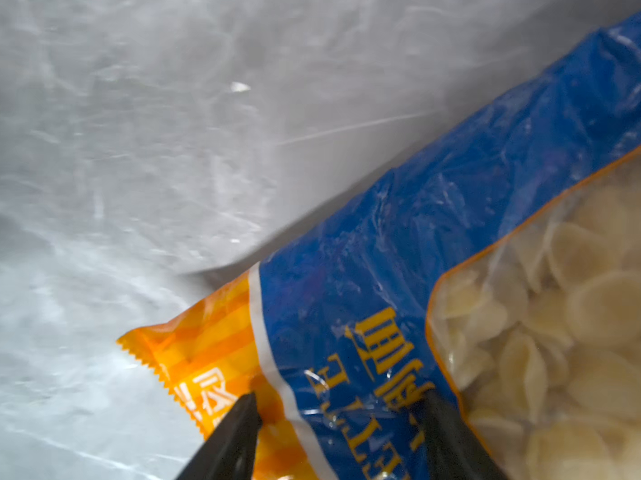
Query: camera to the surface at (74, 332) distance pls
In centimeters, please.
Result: approximately 16.6cm
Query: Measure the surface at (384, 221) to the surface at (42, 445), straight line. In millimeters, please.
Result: approximately 232mm
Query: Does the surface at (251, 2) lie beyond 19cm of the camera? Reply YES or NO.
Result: NO
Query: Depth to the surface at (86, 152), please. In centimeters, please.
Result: approximately 14.7cm
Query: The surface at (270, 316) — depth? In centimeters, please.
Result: approximately 9.6cm
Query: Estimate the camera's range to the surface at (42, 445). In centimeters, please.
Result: approximately 18.5cm
